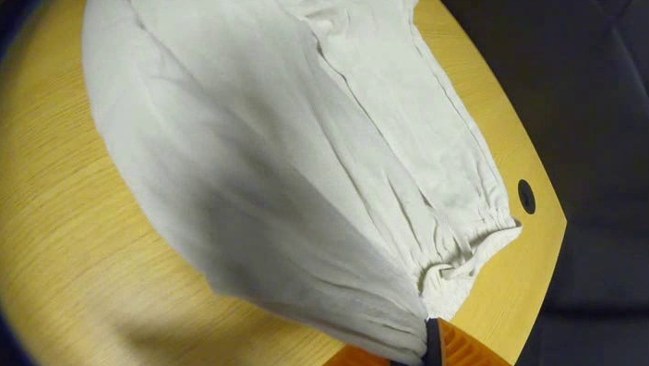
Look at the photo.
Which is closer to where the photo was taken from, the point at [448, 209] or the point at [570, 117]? The point at [448, 209]
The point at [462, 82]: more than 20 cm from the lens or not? Yes
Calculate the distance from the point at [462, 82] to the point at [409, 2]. 13.0 cm
